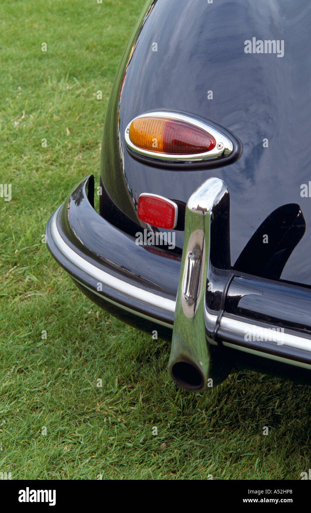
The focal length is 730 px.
**Estimate the physical length of the amber tail light lens located at [169, 136] from the picture. Answer in millimeters.**
Around 124 mm

**Estimate the physical length of the exhaust pipe opening located at [187, 376] from the picture. Answer in millimeters.**
Around 51 mm

**Estimate the physical length of the red reflector located at [157, 210] from the picture. Answer in millimeters.**
Around 63 mm

